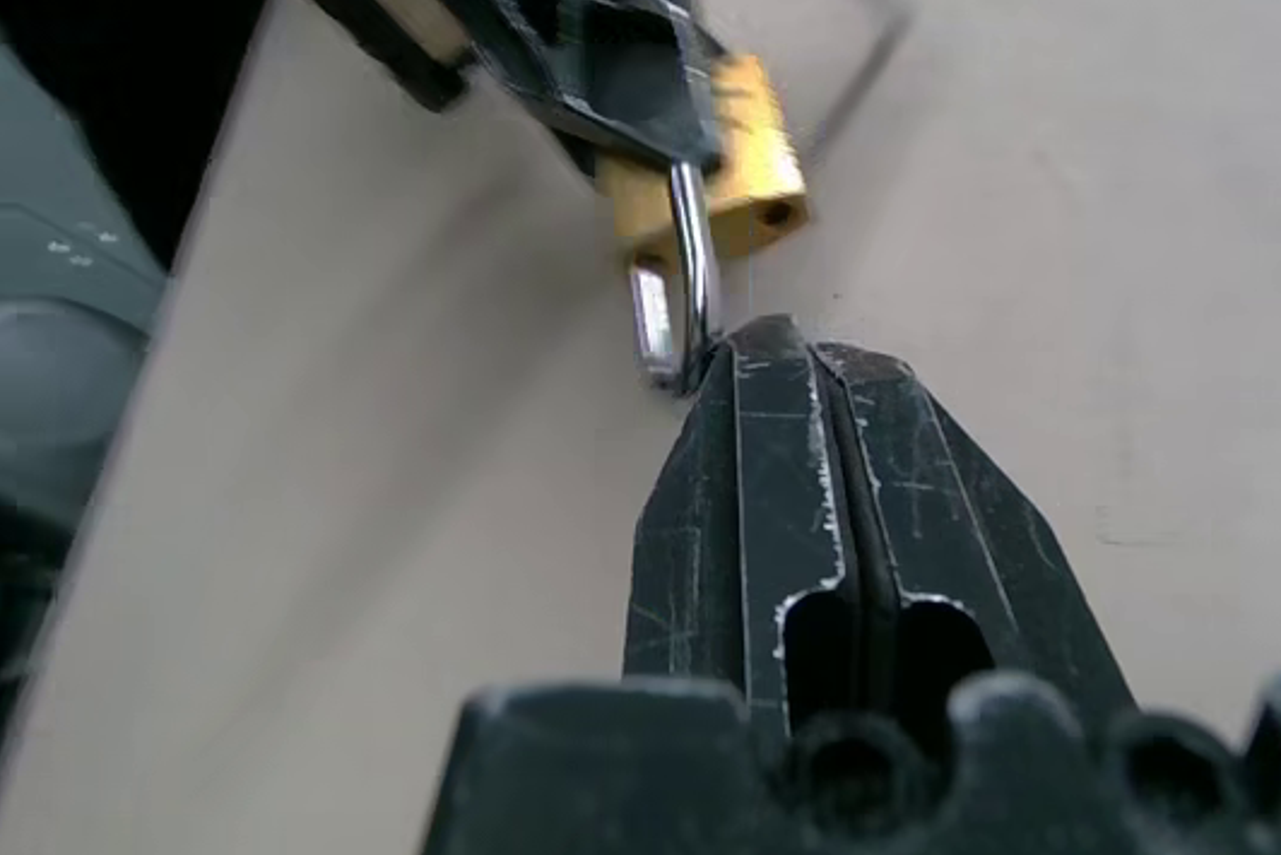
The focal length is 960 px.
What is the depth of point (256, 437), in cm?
20.6
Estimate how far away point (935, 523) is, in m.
0.066
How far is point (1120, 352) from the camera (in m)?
0.201
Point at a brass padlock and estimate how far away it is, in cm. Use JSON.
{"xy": [677, 217], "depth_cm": 10.4}
